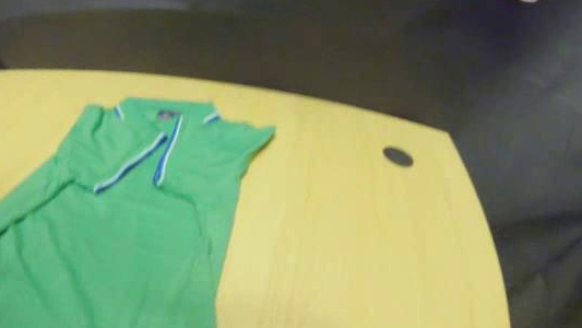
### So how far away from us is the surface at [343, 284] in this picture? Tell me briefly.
13.2 inches, roughly.

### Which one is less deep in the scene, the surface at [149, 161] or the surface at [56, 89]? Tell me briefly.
The surface at [149, 161], I think.

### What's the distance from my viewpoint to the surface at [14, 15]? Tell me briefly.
Roughly 20.9 inches from the viewpoint.

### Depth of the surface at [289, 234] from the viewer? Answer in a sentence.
I'd estimate 14.9 inches.

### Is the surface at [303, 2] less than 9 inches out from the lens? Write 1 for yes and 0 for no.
0

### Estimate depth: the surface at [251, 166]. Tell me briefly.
Approximately 18.6 inches.

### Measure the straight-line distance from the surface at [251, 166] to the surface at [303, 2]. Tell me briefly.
About 12.6 inches, straight-line.

